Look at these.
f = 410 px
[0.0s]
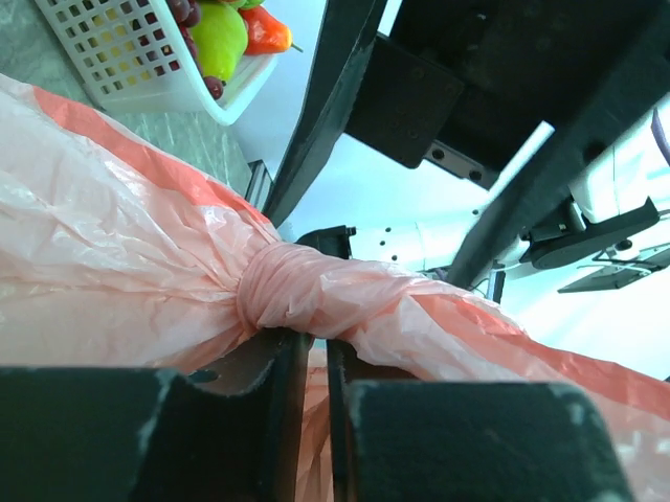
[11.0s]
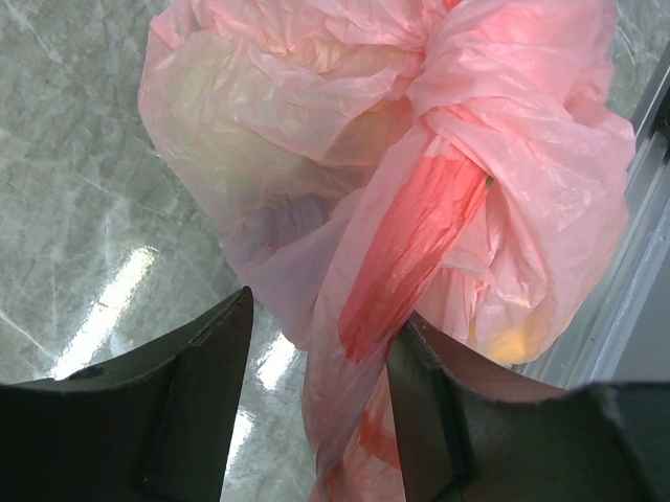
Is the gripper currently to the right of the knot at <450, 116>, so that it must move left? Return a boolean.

False

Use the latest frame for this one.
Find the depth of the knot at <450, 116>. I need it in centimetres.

About 13 cm.

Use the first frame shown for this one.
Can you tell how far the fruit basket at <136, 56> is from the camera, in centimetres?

About 29 cm.

